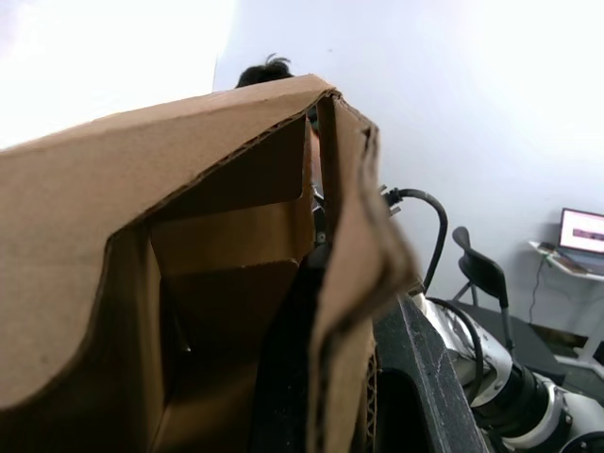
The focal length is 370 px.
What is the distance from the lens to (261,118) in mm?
60

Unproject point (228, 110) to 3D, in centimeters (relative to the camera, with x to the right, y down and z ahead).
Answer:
(-1.2, -1.9, 6.2)

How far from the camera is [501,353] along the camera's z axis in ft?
0.997

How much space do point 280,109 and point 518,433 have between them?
361mm

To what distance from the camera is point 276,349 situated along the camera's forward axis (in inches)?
2.55

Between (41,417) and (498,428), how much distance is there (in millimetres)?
351

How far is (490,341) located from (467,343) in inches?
1.02

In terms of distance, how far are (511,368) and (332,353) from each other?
31.2cm

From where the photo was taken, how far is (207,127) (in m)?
0.059

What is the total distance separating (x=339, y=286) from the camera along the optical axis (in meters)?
0.062

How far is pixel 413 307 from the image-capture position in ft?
0.241

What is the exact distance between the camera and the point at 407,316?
0.238ft

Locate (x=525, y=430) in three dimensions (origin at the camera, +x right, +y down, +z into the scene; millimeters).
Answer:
(184, 171, 303)

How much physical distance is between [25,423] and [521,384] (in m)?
0.343

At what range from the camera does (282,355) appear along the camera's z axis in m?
0.064

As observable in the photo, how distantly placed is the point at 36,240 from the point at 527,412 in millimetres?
363

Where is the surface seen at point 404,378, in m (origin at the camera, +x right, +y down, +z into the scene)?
(0.017, 0.026, 0.063)

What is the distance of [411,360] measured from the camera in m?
0.064
